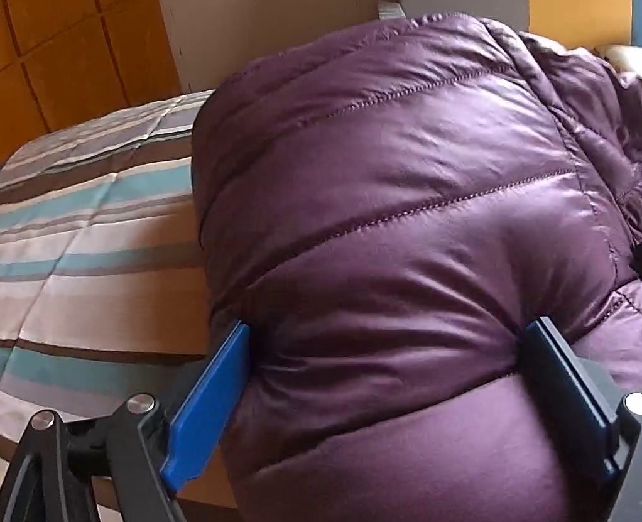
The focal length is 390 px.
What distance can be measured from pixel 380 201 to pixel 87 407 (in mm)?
223

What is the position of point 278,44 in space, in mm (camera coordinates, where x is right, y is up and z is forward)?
(-187, 795, 1284)

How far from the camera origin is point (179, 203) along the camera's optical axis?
33.0 cm

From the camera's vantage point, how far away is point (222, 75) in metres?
1.406

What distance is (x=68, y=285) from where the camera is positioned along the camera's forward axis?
28.9 cm

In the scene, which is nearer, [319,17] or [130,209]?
[130,209]

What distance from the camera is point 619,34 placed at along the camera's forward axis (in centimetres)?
75.0

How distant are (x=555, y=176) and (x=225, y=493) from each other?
0.671 feet

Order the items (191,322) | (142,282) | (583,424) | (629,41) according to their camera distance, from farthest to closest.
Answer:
(629,41)
(142,282)
(191,322)
(583,424)

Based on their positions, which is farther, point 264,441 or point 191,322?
point 191,322

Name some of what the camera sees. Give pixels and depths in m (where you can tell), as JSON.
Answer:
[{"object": "purple puffer jacket", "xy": [419, 195], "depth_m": 0.125}, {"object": "wooden wardrobe", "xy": [11, 25]}]

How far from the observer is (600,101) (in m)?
0.153

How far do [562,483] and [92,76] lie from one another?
1321 mm

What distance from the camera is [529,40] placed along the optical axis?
0.570ft

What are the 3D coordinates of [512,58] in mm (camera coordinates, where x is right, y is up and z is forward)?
(98, 107, 165)

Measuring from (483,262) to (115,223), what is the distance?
1.093ft

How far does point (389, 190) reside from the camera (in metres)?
0.127

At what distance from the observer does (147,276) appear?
0.276 meters
